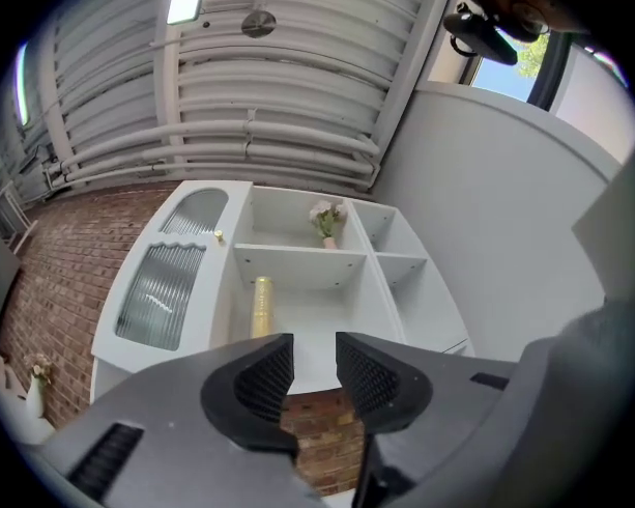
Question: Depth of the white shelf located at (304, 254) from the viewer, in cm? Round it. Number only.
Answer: 44

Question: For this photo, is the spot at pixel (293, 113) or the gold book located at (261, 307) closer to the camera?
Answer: gold book located at (261, 307)

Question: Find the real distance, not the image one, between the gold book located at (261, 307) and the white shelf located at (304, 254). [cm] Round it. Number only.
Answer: 19

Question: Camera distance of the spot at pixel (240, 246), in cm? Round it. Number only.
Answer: 39

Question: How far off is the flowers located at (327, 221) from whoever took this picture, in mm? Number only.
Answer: 595

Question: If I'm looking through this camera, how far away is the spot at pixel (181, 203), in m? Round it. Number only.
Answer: 0.43

